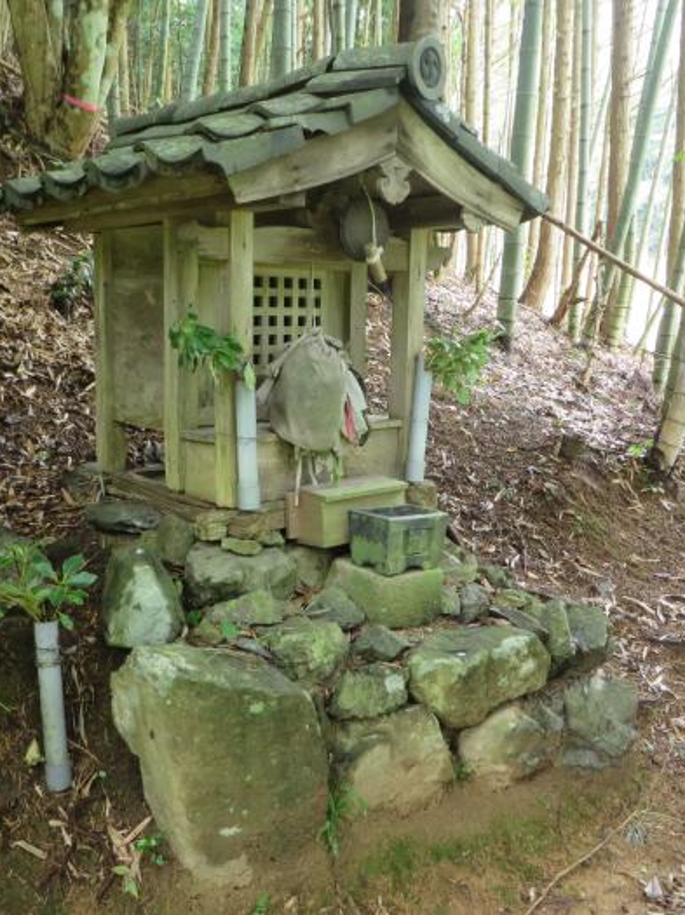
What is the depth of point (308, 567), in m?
3.553
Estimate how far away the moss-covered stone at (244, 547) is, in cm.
335.5
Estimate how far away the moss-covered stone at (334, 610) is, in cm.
326.6
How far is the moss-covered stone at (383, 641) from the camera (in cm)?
311.2
